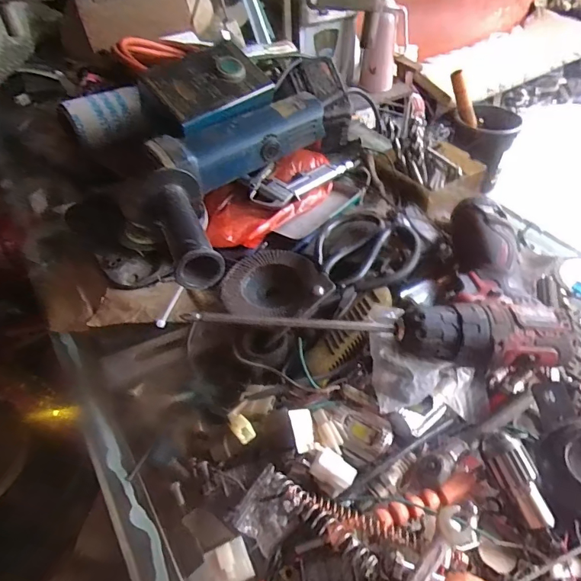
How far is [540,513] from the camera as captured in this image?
0.298 meters

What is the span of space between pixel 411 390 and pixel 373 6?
24.38 inches

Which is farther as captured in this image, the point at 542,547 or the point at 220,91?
the point at 220,91

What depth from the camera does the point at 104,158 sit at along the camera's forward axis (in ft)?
1.956

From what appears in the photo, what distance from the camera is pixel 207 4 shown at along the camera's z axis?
93.4 cm

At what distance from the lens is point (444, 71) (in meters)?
2.401

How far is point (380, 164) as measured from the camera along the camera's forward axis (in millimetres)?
589

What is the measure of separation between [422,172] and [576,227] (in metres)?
1.853

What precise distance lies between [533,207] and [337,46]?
1193mm

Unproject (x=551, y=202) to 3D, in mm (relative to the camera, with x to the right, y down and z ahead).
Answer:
(1285, -433, 2175)

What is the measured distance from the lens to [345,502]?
1.042 ft

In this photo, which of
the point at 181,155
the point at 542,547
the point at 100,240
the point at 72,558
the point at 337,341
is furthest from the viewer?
the point at 72,558

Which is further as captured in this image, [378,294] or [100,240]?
[100,240]

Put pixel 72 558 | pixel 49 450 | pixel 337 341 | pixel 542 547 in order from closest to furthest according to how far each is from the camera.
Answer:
pixel 542 547, pixel 337 341, pixel 72 558, pixel 49 450

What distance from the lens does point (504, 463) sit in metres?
0.311

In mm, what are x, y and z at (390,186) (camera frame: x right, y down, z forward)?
(129, -135, 572)

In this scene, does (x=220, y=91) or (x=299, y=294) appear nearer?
(x=299, y=294)

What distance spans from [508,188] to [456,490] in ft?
7.201

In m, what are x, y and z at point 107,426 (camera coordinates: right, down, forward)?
(-0.156, 0.116, 0.377)

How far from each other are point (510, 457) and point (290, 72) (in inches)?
20.91

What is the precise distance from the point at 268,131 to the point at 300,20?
1567 millimetres

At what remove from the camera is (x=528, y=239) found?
0.510 meters

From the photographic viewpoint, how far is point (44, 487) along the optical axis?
43.88 inches
